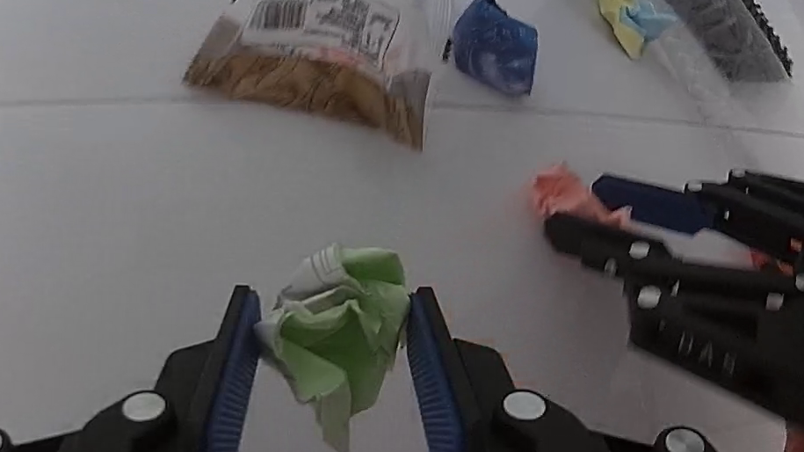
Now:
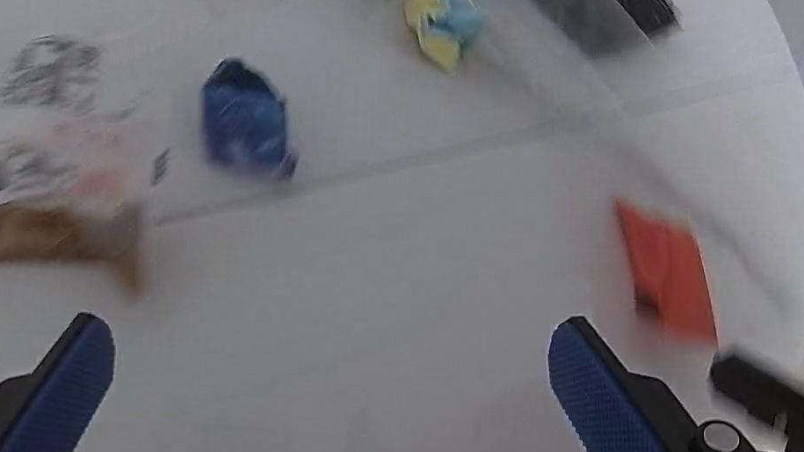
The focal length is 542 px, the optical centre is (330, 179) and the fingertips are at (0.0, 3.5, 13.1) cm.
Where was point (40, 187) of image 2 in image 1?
[342, 34]
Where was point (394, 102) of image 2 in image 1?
[593, 68]
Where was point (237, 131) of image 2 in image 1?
[496, 46]
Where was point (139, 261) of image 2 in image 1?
[423, 123]
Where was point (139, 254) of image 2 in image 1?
[423, 118]
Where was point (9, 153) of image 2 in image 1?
out of view
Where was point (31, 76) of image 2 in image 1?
out of view
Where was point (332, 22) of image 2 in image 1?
out of view
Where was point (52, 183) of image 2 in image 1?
[358, 32]
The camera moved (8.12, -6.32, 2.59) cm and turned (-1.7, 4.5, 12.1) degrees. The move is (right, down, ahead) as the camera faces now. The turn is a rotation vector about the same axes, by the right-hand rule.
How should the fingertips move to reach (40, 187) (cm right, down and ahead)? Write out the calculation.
Match in image 1: (342, 34)
Lens distortion: too large to triangulate
Depth by eye ≈ 17.7 cm
Right of the camera ≈ -10.6 cm
Down from the camera ≈ 0.3 cm
From the fingertips = (right, down, depth) − fingertips = (-10.6, 0.3, 17.7) − (0.0, 3.5, 13.1) = (-10.6, -3.2, 4.6) cm
Between the fingers? no
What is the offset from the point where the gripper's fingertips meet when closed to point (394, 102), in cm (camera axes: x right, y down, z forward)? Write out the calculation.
Match in image 1: (593, 68)
Lens distortion: too large to triangulate
Depth by eye ≈ 26.3 cm
Right of the camera = (x − centre x) × depth / focal length = (394 − 330) × 26.3 / 542 = 3.1 cm
Down from the camera = (y − centre y) × depth / focal length = (102 − 179) × 26.3 / 542 = -3.7 cm
From the fingertips = (right, down, depth) − fingertips = (3.1, -3.7, 26.3) − (0.0, 3.5, 13.1) = (3.1, -7.2, 13.2) cm
Between the fingers? no
